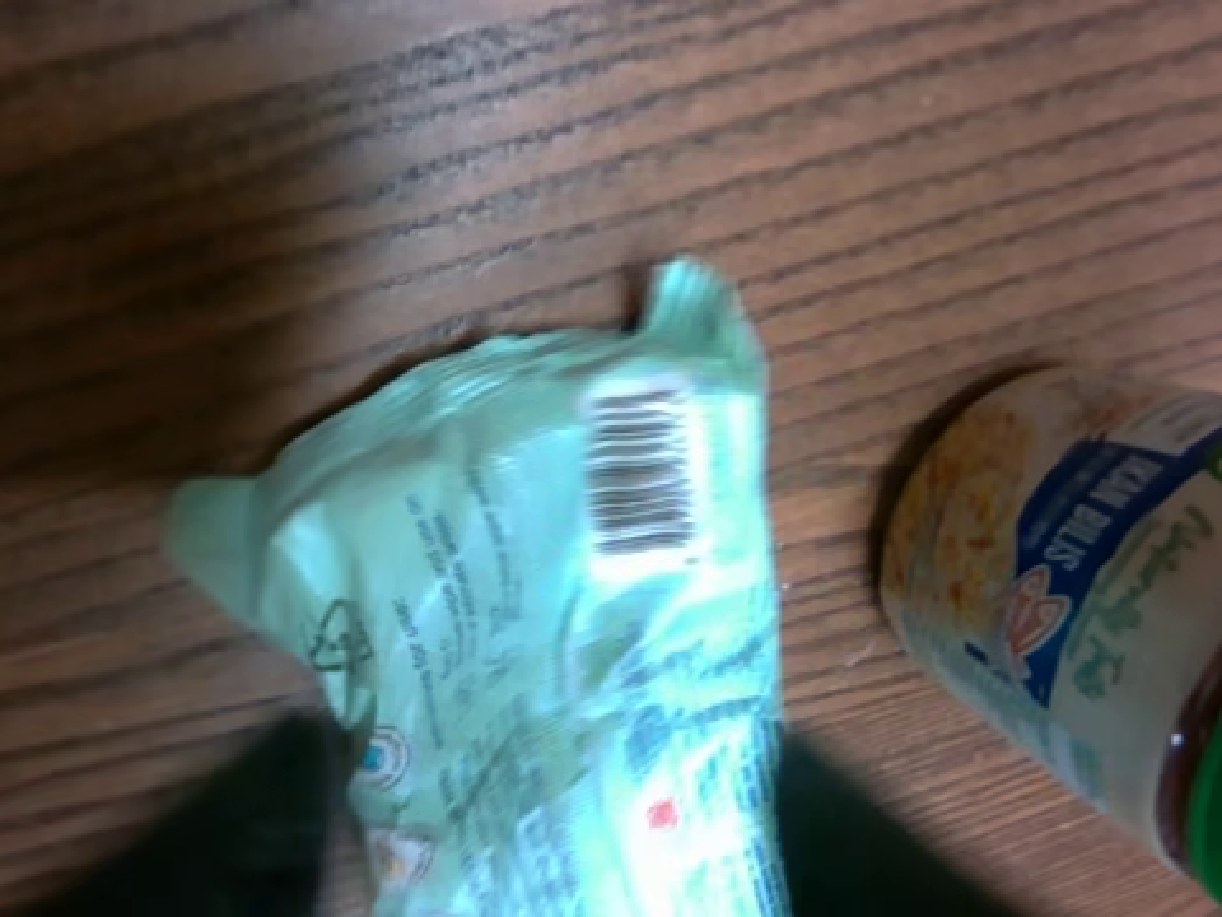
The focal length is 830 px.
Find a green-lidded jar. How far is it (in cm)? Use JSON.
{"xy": [1118, 548], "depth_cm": 11.4}
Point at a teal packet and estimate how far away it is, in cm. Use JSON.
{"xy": [497, 546], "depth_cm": 9.4}
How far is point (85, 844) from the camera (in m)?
0.130
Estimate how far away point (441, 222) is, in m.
0.114
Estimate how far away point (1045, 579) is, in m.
0.122
